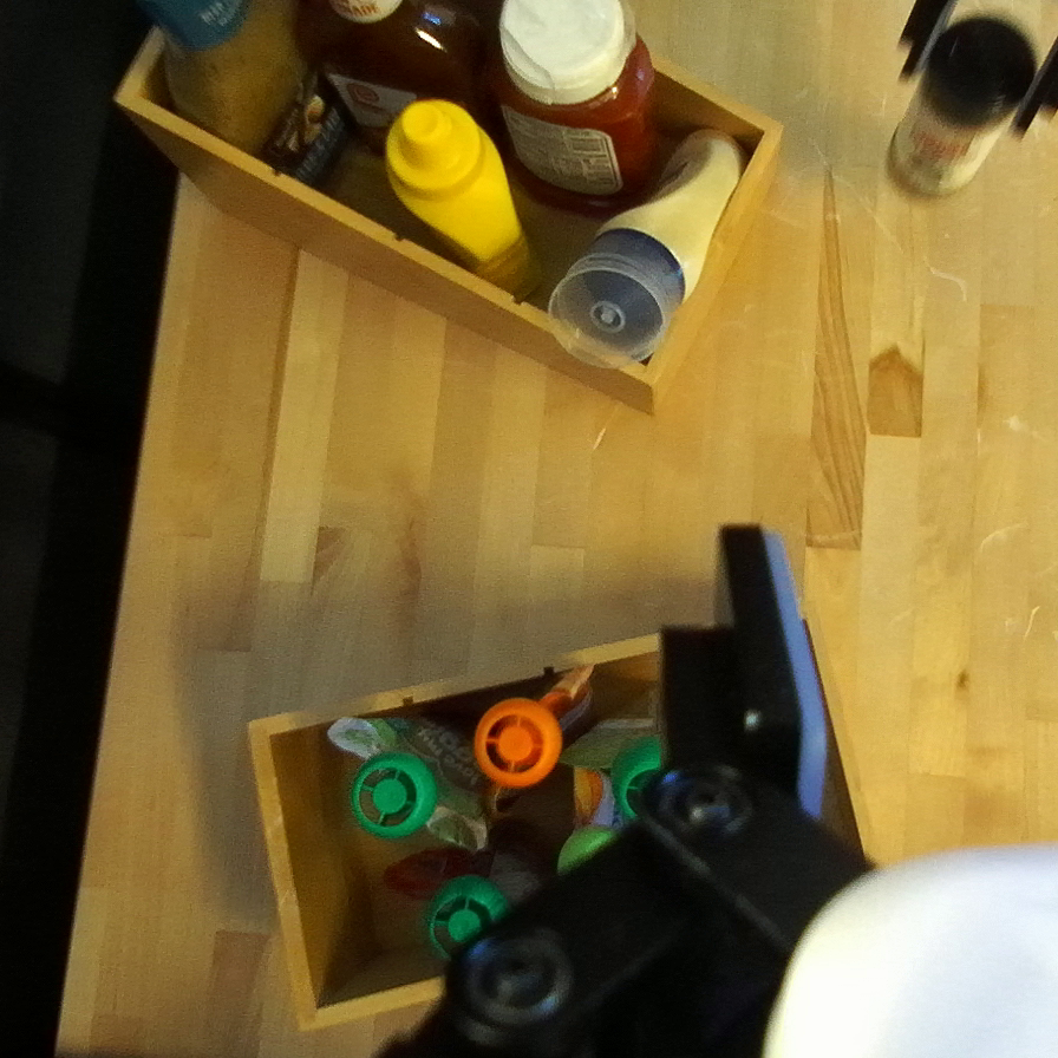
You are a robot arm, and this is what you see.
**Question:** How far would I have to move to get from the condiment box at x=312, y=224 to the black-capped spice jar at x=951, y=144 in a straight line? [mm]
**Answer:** 302

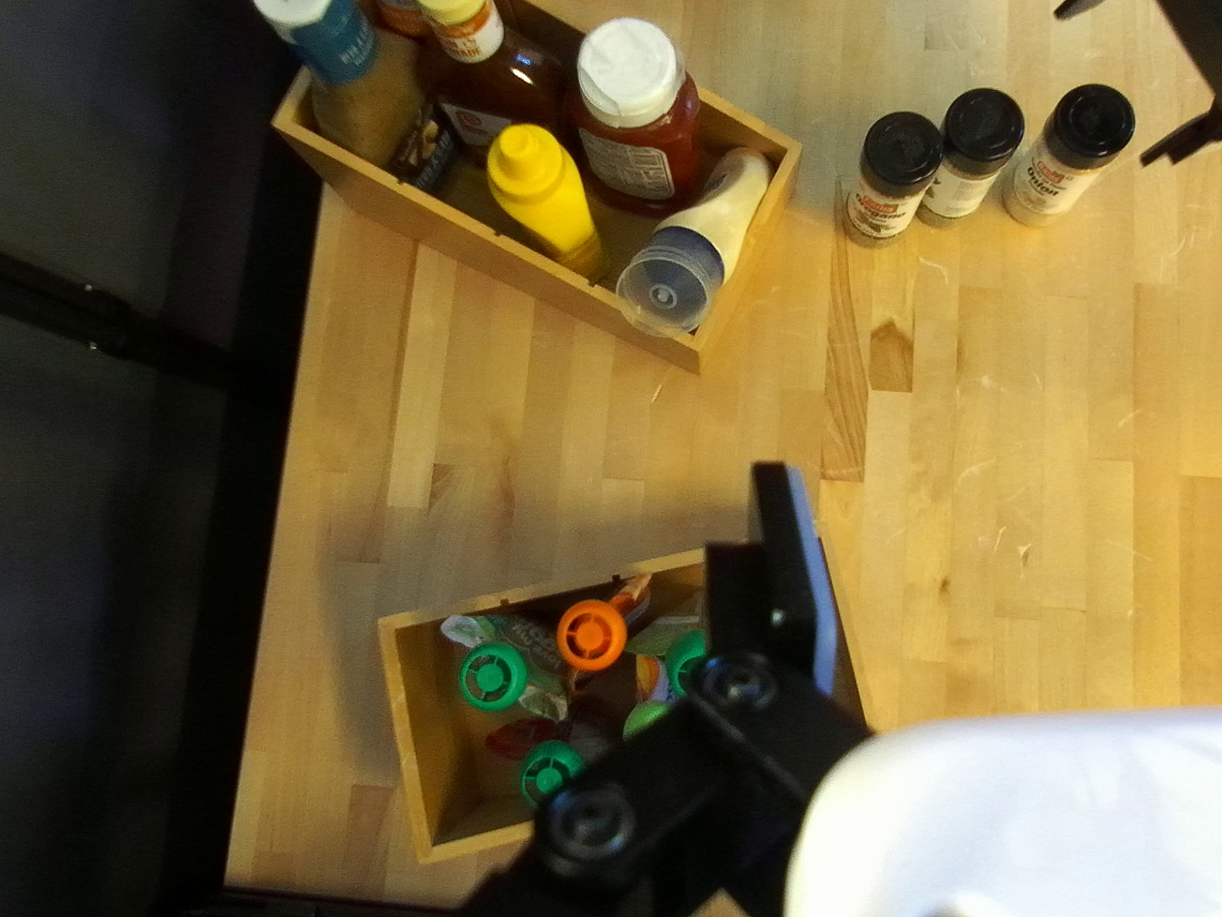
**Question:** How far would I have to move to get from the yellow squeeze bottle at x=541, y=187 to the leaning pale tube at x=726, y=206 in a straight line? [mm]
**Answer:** 111

